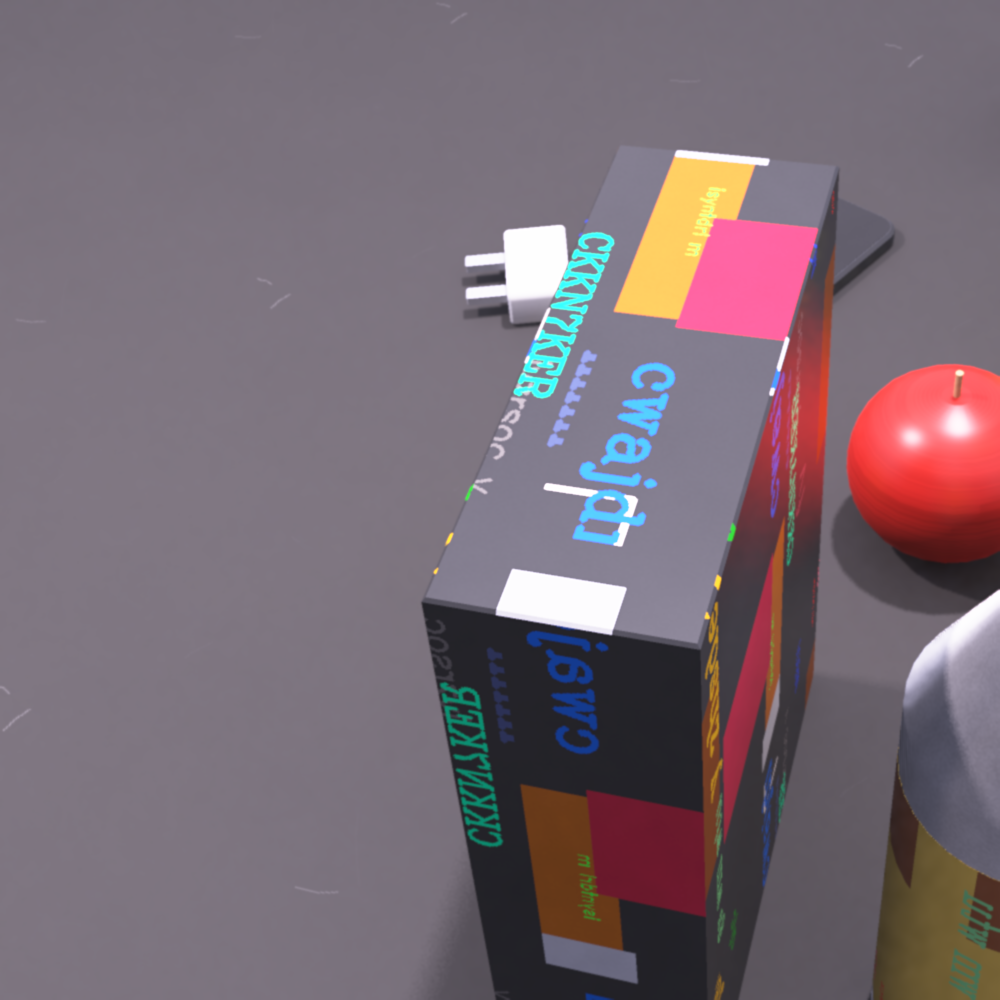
Note to self: check how much farther the charger near (525,271) is from the camera than the box near (645,584). Give it in meters. -> 0.383 meters
ok so the spot at (973,79) and the spot at (485,535), which one is further away from the camera in this shot -> the spot at (973,79)
At what distance from the camera does the spot at (799,734) appear? Give it in meters. -> 0.592 meters
Taking 1 meter as the threshold, is the spot at (138,819) beyond it from the camera? (Y/N) -> N
camera to the spot at (541,877) distance pls
Give it in meters. -> 0.434 meters
In this picture, how far from the camera is the spot at (777,751)? Give it in meters. -> 0.530 meters
In this picture, how far from the camera is the spot at (754,490)? Give it in meters. -> 0.396 meters
